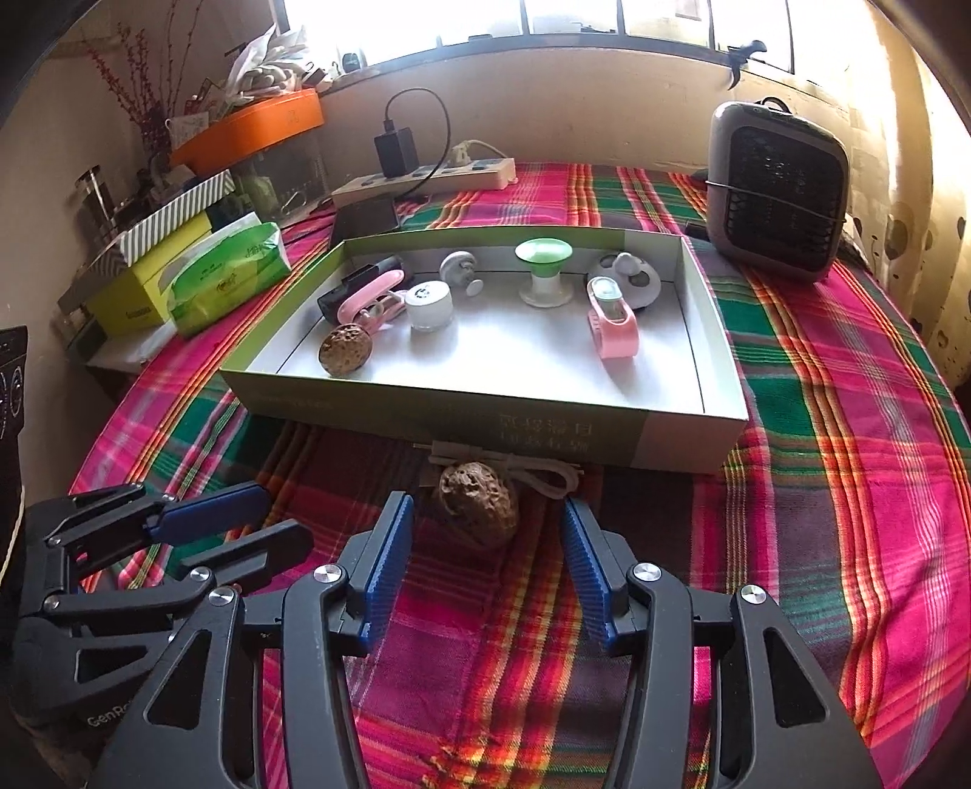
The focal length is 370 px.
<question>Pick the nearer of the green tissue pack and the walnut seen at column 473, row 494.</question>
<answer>the walnut</answer>
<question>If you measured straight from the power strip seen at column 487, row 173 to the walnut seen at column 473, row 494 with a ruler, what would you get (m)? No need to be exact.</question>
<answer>0.40 meters</answer>
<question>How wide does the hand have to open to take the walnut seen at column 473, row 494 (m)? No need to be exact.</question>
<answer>0.02 meters</answer>
